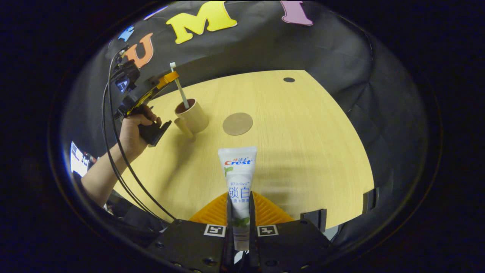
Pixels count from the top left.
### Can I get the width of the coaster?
Around 3.6 in.

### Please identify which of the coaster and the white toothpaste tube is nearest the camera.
The white toothpaste tube.

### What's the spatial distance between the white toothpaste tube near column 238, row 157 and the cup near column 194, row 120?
Around 10.5 in.

